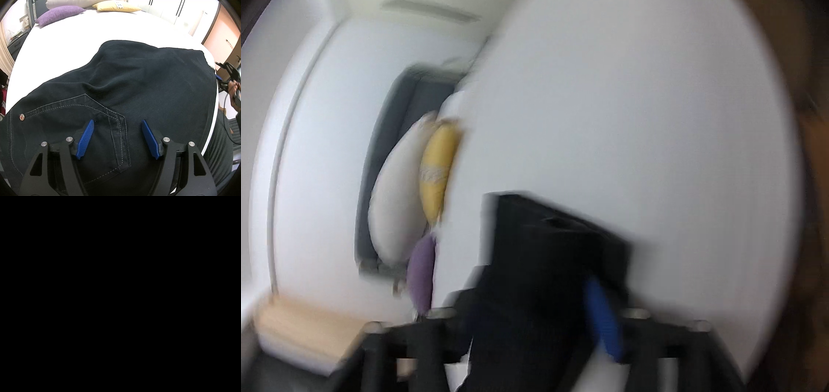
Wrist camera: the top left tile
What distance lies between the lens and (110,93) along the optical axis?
15.0 centimetres

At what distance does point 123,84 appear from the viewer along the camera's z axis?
0.153m

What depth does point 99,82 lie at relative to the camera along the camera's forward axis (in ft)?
0.525

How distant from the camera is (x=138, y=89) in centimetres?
15.4

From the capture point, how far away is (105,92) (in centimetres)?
15.0

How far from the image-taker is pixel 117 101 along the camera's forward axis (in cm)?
14.8

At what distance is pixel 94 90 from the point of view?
5.85 inches

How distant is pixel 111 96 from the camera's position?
0.491 ft

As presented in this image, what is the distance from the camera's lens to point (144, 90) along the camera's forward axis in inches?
6.10
